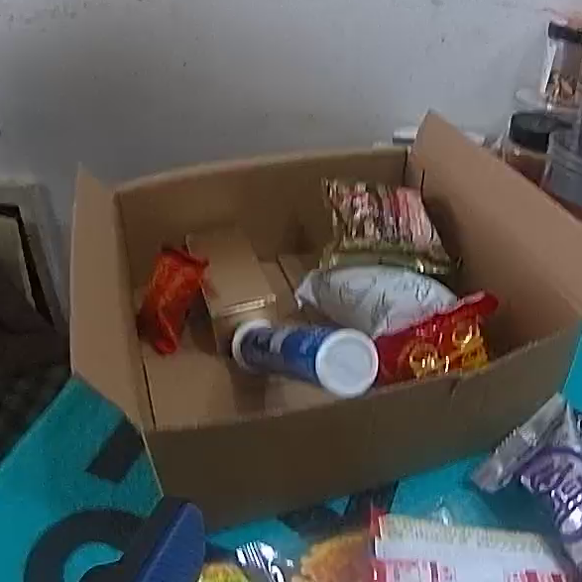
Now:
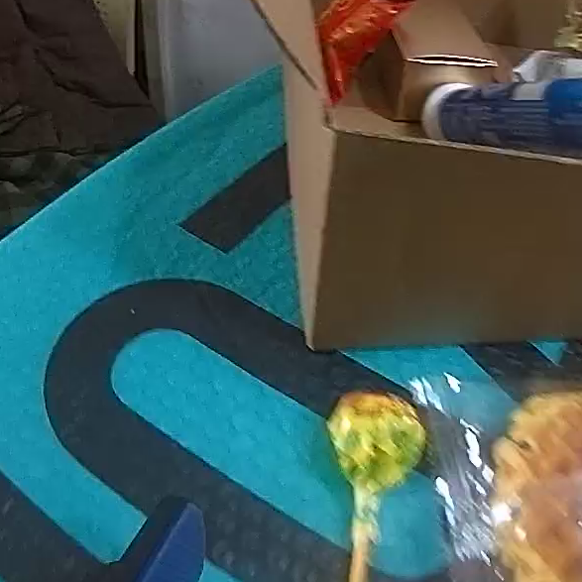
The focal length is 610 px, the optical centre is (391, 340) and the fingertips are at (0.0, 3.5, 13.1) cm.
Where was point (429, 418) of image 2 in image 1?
[250, 571]
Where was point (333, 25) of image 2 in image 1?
[158, 295]
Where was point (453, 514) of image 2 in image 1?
out of view
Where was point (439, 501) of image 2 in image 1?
out of view
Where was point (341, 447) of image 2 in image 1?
out of view
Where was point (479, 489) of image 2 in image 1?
out of view
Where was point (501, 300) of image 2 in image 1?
[294, 487]
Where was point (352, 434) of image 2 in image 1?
out of view
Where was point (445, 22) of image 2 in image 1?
[239, 267]
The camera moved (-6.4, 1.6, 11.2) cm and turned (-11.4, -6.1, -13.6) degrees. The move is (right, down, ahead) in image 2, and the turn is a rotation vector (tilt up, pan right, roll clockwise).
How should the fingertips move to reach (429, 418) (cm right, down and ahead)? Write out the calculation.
Match in image 1: (250, 571)
Lens distortion: too large to triangulate
Depth ≈ 18.2 cm
Right of the camera = (x − centre x) × depth ÷ focal length = (429 − 391) × 18.2 ÷ 610 = 1.1 cm
Down from the camera = (y − centre y) × depth ÷ focal length = (418 − 340) × 18.2 ÷ 610 = 2.3 cm
From the fingertips = (right, down, depth) − fingertips = (1.1, 2.3, 18.2) − (0.0, 3.5, 13.1) = (1.1, -1.2, 5.1) cm
Between the fingers? no
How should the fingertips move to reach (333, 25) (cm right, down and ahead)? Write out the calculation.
Match in image 1: (158, 295)
Lens distortion: too large to triangulate
Depth ≈ 26.3 cm
Right of the camera ≈ -2.8 cm
Down from the camera ≈ -15.1 cm
From the fingertips = (right, down, depth) − fingertips = (-2.8, -15.1, 26.3) − (0.0, 3.5, 13.1) = (-2.8, -18.6, 13.2) cm
Between the fingers? no
